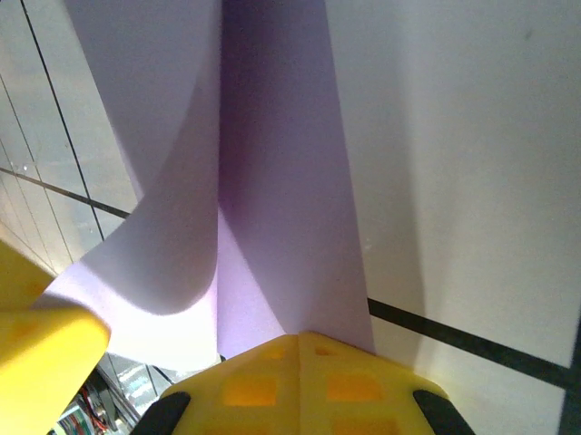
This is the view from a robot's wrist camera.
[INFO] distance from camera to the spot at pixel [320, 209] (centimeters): 7.3
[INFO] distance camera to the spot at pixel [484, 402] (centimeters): 6.1
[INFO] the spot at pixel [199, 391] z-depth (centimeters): 6.4
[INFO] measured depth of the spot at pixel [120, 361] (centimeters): 27.8
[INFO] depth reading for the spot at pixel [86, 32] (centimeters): 11.9
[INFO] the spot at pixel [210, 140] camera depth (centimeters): 8.7
